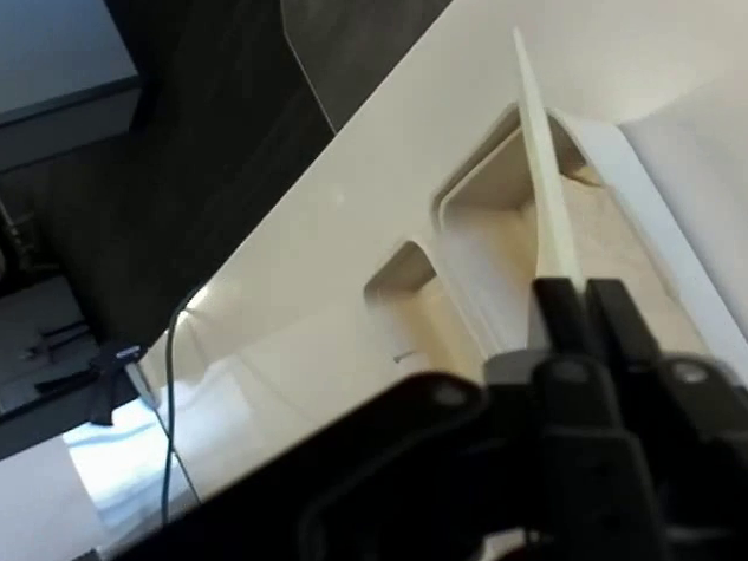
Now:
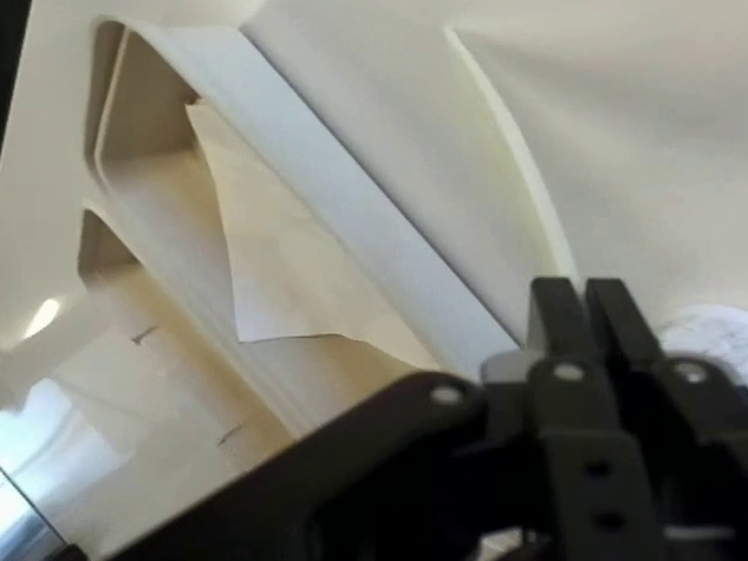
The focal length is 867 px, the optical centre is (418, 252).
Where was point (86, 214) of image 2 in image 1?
[408, 245]
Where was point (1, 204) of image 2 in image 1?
[287, 210]
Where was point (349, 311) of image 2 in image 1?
hidden
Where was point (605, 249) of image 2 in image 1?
out of view
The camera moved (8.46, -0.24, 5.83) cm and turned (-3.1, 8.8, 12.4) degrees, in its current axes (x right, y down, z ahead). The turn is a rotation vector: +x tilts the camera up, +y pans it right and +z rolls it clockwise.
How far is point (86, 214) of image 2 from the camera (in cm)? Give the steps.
In image 1: (408, 245)
Lens distortion: small
Without the rotation = (408, 245) rotated by (3.1, -8.8, -12.4) degrees = (268, 215)
Disparity in x = 268 - 86 = 182 px
Pixels from centre = 268 - 418 = -150 px
Depth = (focal length * move right - pixels from centre * move ahead) / disparity = (867 * 8.46 - (-150) * 5.83) / 182 = (7334.82 - (-874.5)) / 182 = 8209.32 / 182 = 45.1 cm
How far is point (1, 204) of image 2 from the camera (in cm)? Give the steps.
In image 1: (287, 210)
Lens distortion: small
Without the rotation = (287, 210) rotated by (3.1, -8.8, -12.4) degrees = (135, 206)
Disparity in x = 135 - 1 = 134 px
Pixels from centre = 135 - 418 = -283 px
Depth = (focal length * move right - pixels from centre * move ahead) / disparity = (867 * 8.46 - (-283) * 5.83) / 134 = (7334.82 - (-1649.89)) / 134 = 8984.71 / 134 = 67.1 cm
